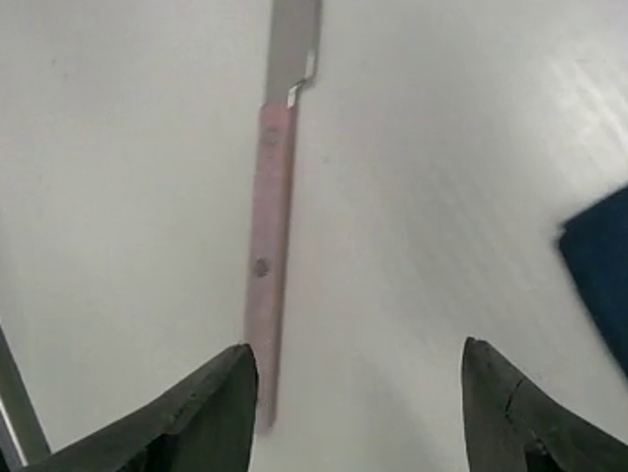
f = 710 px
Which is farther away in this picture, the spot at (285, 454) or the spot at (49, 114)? The spot at (49, 114).
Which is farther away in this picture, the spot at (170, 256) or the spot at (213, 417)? The spot at (170, 256).
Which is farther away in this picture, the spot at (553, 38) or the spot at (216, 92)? The spot at (216, 92).
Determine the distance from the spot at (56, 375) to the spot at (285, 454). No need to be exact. 10cm.
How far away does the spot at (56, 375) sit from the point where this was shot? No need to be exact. 28cm.
